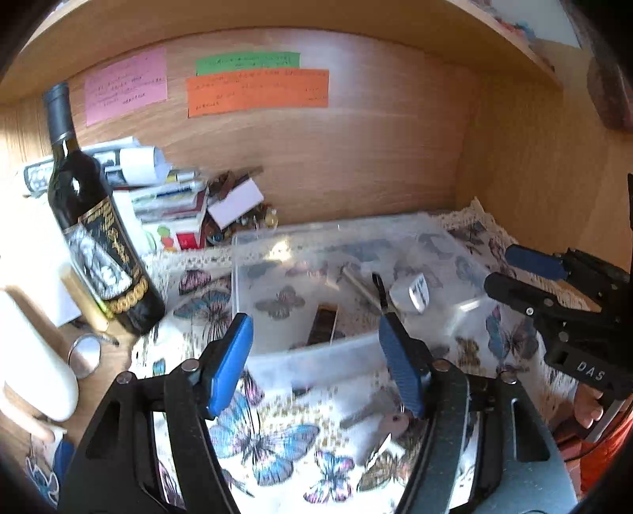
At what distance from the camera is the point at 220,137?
304 millimetres

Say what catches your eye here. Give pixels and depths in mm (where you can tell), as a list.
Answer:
- clear plastic box (316,356)
- white plug adapter (413,292): 239 mm
- key (385,429): 165 mm
- butterfly-print cloth (273,439): 156 mm

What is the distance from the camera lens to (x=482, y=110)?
335mm

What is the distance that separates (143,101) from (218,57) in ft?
0.399

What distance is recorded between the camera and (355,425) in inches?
6.65

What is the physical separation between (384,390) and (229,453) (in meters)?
0.149

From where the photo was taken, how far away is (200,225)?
0.276 metres

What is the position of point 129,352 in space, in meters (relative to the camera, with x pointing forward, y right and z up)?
(0.207, -0.221, -0.115)

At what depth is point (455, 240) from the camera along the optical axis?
10.34 inches

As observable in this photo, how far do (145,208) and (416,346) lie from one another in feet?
0.893

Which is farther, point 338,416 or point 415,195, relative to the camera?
point 415,195

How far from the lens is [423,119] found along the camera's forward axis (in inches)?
14.55

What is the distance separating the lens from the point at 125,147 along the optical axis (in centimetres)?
16.9

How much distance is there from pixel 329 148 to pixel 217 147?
176 mm

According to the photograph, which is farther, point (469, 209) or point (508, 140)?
point (469, 209)

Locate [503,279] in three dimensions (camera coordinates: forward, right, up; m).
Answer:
(0.120, 0.118, -0.015)

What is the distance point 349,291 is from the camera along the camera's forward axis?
0.294 meters

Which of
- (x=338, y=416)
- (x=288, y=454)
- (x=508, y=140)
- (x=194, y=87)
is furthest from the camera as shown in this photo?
(x=508, y=140)
